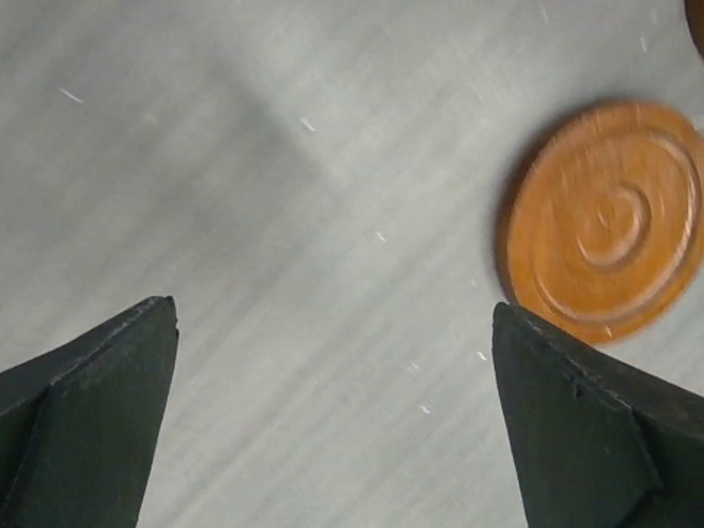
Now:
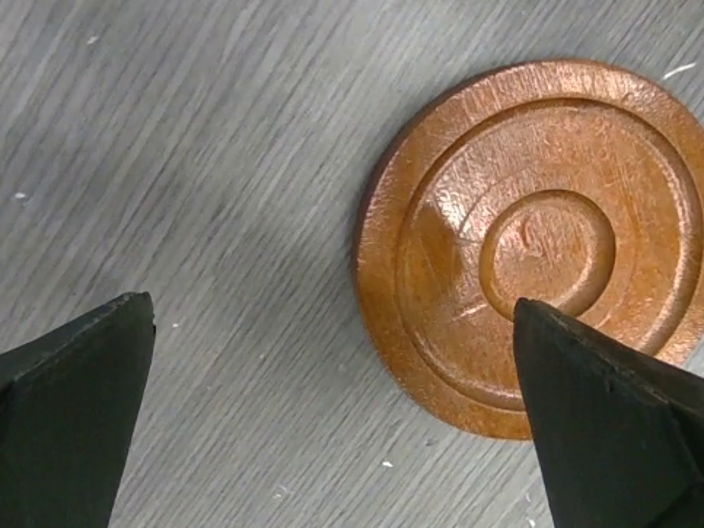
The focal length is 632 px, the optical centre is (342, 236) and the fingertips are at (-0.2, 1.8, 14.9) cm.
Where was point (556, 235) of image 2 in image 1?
[620, 215]
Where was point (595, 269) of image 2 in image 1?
[636, 240]
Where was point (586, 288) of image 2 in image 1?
[630, 252]
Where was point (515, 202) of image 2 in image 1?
[604, 189]
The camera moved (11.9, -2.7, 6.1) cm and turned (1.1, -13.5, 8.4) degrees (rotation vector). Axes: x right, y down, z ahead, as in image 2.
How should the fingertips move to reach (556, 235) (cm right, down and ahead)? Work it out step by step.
Match in image 1: (620, 215)
Lens distortion: small
Without the rotation = (620, 215) rotated by (-1.1, 13.5, -8.4) degrees = (815, 167)
Parallax in x = 815 - 556 = 259 px
Pixels from centre = 815 - 342 = 473 px
Depth = (focal length · move right - pixels from centre · move ahead) / parallax = (632 · 11.9 - 473 · 6.1) / 259 = (7520.8 - 2885.3) / 259 = 4635.5 / 259 = 17.9 cm
Right of the camera = (x - centre x) · depth / focal length = (556 - 342) · 17.9 / 632 = 6.1 cm
Down from the camera = (y - centre y) · depth / focal length = (235 - 236) · 17.9 / 632 = 0.0 cm
Offset = (right, down, depth) - fingertips = (6.1, 0.0, 17.9) - (-0.2, 1.8, 14.9) = (6.3, -1.8, 3.0) cm
Would closing now pinch that exact spot? no
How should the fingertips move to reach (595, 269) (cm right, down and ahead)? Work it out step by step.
Match in image 1: (636, 240)
Lens distortion: small
Without the rotation = (636, 240) rotated by (-1.1, 13.5, -8.4) degrees = (841, 192)
Parallax in x = 841 - 595 = 246 px
Pixels from centre = 841 - 342 = 499 px
Depth = (focal length · move right - pixels from centre · move ahead) / parallax = (632 · 11.9 - 499 · 6.1) / 246 = (7520.8 - 3043.9) / 246 = 4476.9 / 246 = 18.2 cm
Right of the camera = (x - centre x) · depth / focal length = (595 - 342) · 18.2 / 632 = 7.3 cm
Down from the camera = (y - centre y) · depth / focal length = (269 - 236) · 18.2 / 632 = 1.0 cm
Offset = (right, down, depth) - fingertips = (7.3, 1.0, 18.2) - (-0.2, 1.8, 14.9) = (7.5, -0.8, 3.3) cm
Would closing now pinch that exact spot? no
